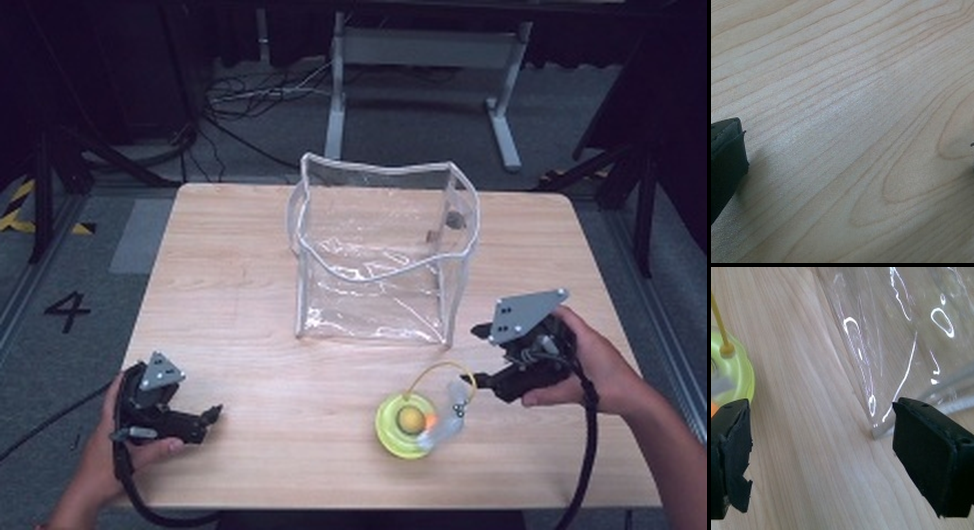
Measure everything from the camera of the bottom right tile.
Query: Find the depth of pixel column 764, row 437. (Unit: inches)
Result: 8.6 in
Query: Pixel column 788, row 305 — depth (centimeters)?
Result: 26.8 cm
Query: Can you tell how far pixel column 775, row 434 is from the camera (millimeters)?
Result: 223 mm
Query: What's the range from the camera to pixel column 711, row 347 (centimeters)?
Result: 15.9 cm
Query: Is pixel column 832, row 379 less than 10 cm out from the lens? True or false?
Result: false
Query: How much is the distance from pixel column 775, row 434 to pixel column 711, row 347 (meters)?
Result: 0.096 m
